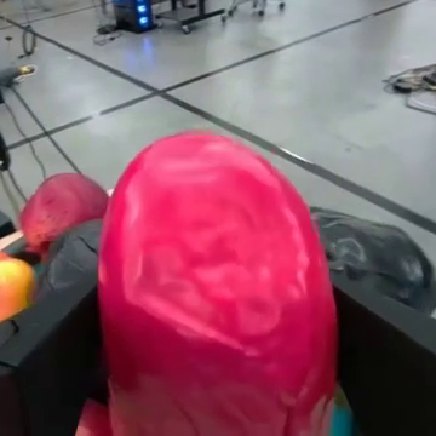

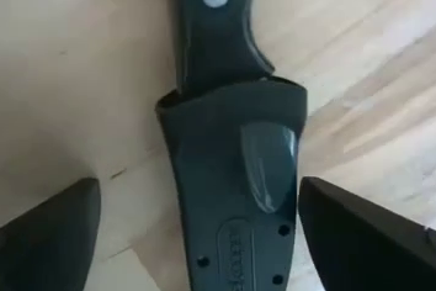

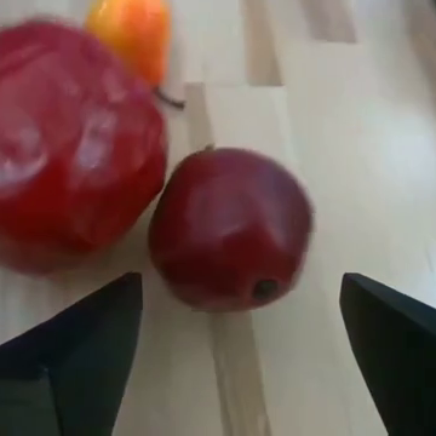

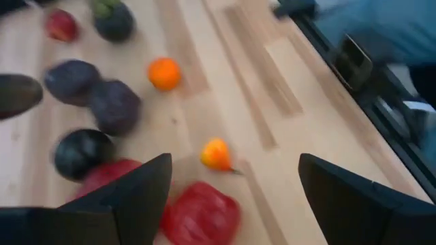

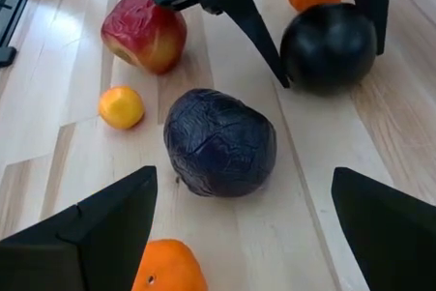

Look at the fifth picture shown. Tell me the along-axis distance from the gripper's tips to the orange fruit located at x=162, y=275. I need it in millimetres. 13 mm
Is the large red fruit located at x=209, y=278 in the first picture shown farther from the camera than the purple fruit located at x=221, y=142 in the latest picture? no
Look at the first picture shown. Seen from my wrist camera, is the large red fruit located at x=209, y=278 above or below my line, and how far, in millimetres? up: 19 mm
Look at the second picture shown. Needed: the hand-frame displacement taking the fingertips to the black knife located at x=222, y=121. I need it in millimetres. right: 2 mm, up: 25 mm, back: 12 mm
